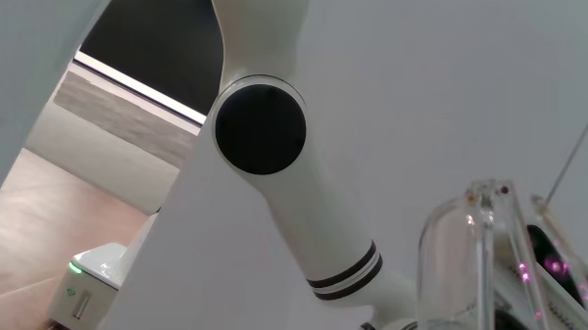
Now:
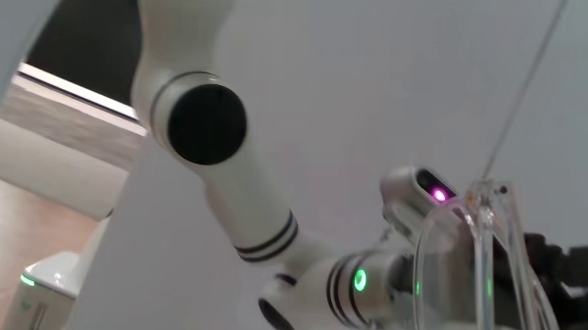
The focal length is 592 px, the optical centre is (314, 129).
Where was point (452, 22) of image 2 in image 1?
[523, 42]
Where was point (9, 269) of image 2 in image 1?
[59, 255]
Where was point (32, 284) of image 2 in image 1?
[79, 272]
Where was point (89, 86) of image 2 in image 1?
[150, 83]
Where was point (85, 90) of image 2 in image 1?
[146, 87]
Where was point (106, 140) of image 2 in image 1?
[161, 137]
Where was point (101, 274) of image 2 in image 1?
[144, 270]
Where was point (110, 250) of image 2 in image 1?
[155, 247]
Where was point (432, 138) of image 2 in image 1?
[493, 162]
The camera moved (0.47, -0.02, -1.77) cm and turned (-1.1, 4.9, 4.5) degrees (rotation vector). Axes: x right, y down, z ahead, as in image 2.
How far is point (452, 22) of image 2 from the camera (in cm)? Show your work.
Match in image 1: (523, 42)
Lens distortion: small
With the camera's turn undone = (523, 42) rotated by (1.1, -4.9, -4.5) degrees = (461, 19)
Parallax in x = 461 − 452 = 9 px, too small to triangulate
Estimated depth ≈ 70.4 cm
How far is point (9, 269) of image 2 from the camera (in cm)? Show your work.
Match in image 1: (59, 255)
Lens distortion: small
With the camera's turn undone = (59, 255) rotated by (1.1, -4.9, -4.5) degrees = (9, 270)
Parallax in y = 270 − 269 = 1 px, too small to triangulate
Estimated depth ≈ 251.8 cm
